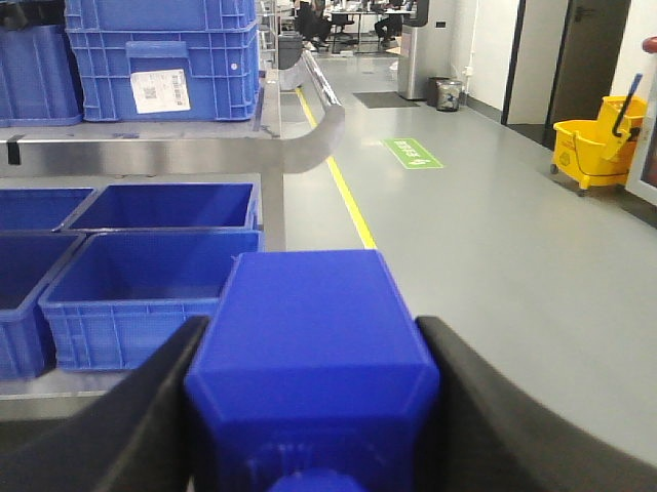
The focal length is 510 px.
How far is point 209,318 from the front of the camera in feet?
0.380

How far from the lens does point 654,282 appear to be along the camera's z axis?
2.039 m

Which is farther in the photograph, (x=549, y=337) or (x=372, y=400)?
(x=549, y=337)

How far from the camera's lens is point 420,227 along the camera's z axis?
2.538 m

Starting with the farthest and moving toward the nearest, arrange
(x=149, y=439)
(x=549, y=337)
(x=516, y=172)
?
(x=516, y=172) > (x=549, y=337) > (x=149, y=439)

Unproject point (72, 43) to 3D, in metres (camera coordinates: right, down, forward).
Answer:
(-0.409, -0.302, 0.856)

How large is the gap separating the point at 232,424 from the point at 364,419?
2.2cm

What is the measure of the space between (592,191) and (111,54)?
285.6 centimetres

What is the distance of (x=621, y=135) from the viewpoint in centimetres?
272.0

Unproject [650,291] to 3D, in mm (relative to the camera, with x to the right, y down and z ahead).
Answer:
(1290, 264, 1974)

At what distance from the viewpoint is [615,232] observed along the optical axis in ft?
8.063

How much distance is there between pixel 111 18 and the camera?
85.0 cm

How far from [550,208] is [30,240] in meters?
2.473

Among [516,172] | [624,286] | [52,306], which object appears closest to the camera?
[52,306]

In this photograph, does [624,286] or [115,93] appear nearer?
[115,93]

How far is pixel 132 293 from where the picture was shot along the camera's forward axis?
1265 millimetres

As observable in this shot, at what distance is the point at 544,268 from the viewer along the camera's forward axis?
84.62 inches

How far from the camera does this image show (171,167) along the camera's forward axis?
30.52 inches

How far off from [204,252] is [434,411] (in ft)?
3.960

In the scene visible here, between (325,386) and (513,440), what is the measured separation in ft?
0.101

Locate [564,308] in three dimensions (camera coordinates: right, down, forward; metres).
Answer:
(0.909, 0.311, 1.875)

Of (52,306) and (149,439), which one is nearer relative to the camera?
(149,439)

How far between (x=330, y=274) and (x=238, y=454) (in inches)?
1.90
